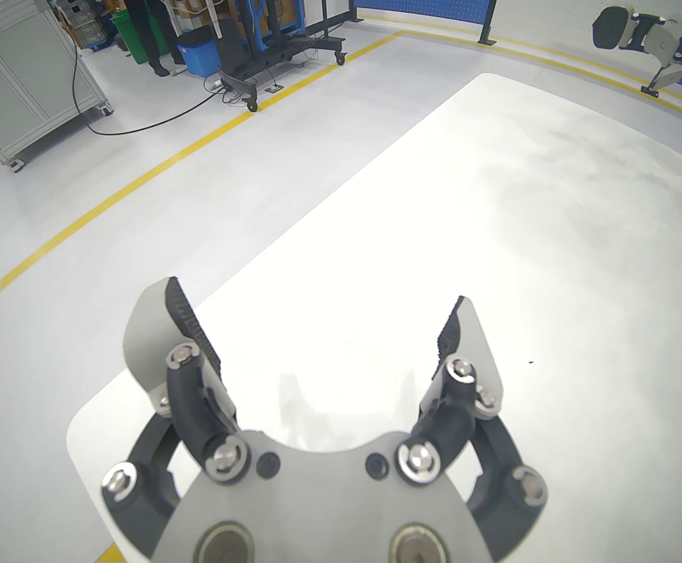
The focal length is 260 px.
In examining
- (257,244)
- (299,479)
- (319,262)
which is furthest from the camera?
(257,244)

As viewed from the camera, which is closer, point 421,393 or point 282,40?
point 421,393

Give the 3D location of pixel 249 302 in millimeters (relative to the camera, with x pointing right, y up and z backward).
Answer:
(-89, -19, -298)

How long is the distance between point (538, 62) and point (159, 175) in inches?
125.08

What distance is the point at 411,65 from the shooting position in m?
2.044

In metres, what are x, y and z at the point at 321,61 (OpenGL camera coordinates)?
(-0.041, 2.034, -2.221)

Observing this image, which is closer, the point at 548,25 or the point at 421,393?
the point at 421,393

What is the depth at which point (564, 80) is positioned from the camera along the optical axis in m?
1.824

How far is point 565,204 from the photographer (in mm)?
354

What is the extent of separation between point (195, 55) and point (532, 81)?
279.5cm

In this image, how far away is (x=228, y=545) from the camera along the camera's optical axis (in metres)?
0.045

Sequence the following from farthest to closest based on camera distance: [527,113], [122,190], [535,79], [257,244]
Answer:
[535,79]
[122,190]
[257,244]
[527,113]

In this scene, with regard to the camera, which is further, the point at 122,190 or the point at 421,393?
the point at 122,190

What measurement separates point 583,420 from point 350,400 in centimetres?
22.1

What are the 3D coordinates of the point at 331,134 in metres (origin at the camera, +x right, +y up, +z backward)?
(0.031, 0.954, -1.581)

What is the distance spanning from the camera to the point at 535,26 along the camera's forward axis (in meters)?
1.935

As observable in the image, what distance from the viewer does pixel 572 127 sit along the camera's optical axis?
1.487 ft

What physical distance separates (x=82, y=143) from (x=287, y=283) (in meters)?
2.627

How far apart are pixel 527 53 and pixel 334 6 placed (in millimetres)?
2111

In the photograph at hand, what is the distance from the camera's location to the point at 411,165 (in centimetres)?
40.7

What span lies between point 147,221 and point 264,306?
1.374 metres

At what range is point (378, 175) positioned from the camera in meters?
0.398

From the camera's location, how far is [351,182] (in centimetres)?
39.2
